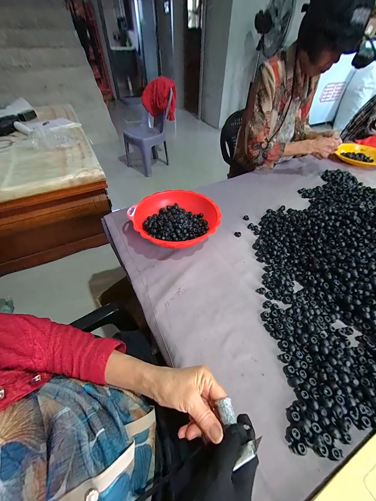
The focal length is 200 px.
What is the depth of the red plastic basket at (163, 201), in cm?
56.9
